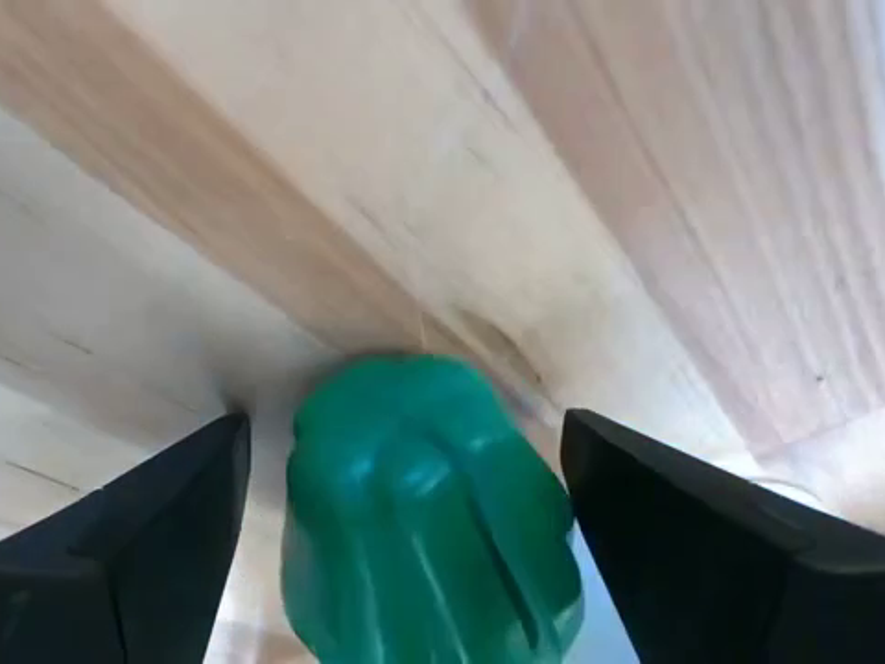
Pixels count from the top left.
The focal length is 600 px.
> Find the depth of the green toy pepper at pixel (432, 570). Use cm.
8.5 cm or so.
> Could you tell me the side and height adjustment to line the gripper up with the green toy pepper? Use cm.
Shift it 0.0 cm to the right and 0.6 cm down.
